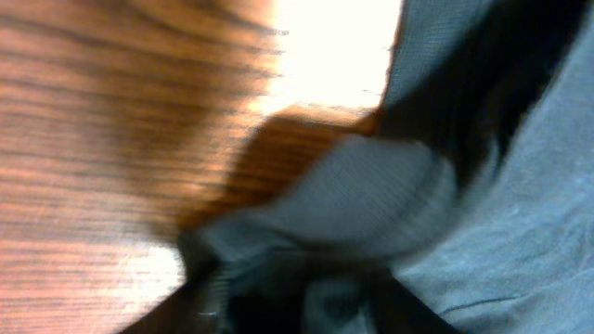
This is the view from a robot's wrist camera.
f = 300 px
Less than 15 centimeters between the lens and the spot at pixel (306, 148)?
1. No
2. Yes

2

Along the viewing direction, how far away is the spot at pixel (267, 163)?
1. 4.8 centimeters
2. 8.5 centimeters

2

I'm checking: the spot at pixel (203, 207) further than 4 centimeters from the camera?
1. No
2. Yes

2

